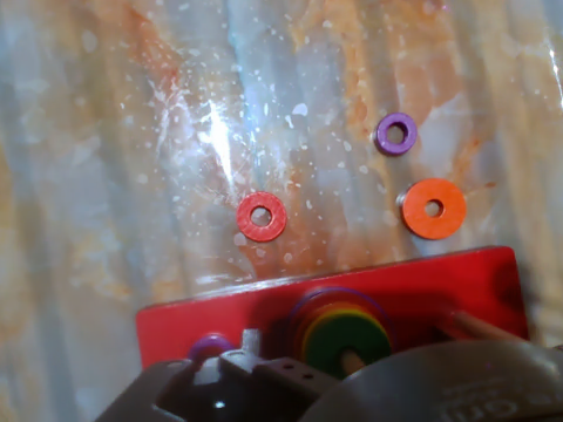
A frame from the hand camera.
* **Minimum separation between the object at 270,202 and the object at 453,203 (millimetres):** 57
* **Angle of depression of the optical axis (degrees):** 87
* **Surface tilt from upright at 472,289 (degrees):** 89
